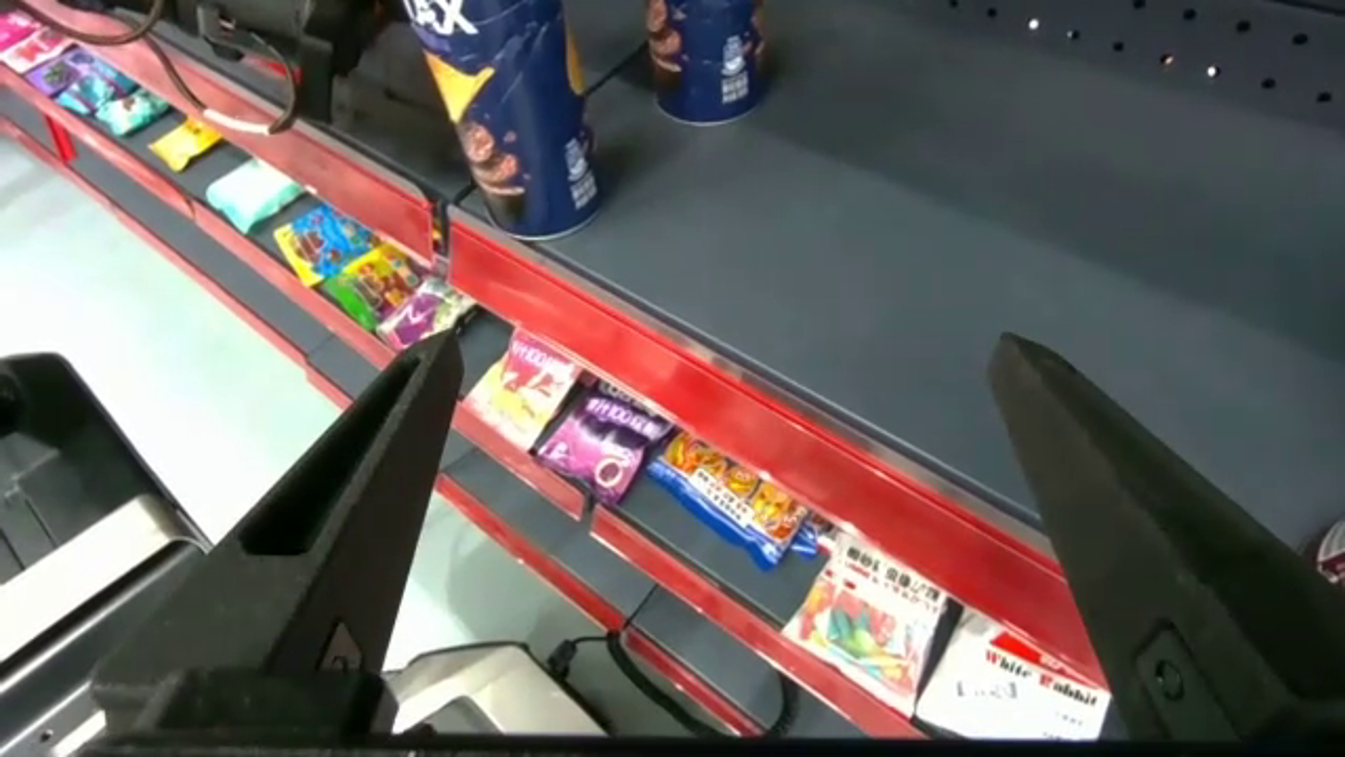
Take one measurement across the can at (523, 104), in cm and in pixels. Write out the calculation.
Physical size: about 5.9 cm
Edges: (454, 127), (582, 85)
Size in pixels = sqrt((582 - 454)^2 + (127 - 85)^2) = 135 px
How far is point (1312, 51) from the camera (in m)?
0.347
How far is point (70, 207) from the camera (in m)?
1.748
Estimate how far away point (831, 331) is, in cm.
31.4
